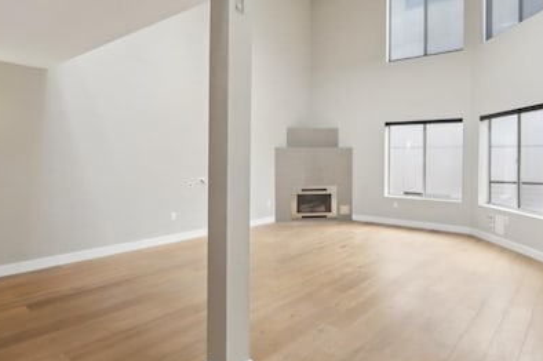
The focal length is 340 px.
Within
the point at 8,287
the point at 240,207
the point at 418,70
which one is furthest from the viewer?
the point at 418,70

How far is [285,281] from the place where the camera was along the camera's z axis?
3971 mm

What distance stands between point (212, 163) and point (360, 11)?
686cm

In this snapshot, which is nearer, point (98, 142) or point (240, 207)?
point (240, 207)

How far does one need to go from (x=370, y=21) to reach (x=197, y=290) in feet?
21.4

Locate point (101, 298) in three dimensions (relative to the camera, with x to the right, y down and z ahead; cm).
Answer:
(-166, 115, 375)

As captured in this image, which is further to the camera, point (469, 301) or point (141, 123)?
point (141, 123)

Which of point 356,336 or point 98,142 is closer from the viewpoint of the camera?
point 356,336

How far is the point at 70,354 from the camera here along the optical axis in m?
2.71

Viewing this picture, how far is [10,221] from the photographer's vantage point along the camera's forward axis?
4652 mm

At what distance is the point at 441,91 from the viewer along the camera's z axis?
6.23 meters

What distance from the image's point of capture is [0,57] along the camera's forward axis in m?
4.34

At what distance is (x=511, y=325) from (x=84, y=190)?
5.29m

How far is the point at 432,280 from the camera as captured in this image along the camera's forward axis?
3.82m

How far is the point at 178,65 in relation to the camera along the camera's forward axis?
5.93m

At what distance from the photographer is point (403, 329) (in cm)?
276

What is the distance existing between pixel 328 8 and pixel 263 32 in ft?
6.31

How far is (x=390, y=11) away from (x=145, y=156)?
229 inches

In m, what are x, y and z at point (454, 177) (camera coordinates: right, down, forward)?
(3.56, -0.08, 6.30)

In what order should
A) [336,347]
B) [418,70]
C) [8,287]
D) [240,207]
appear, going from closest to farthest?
[240,207]
[336,347]
[8,287]
[418,70]

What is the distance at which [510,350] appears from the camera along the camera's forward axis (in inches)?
94.0

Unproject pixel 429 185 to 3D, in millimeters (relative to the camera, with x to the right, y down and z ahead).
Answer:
(3227, 86, 6660)

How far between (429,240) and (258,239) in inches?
115
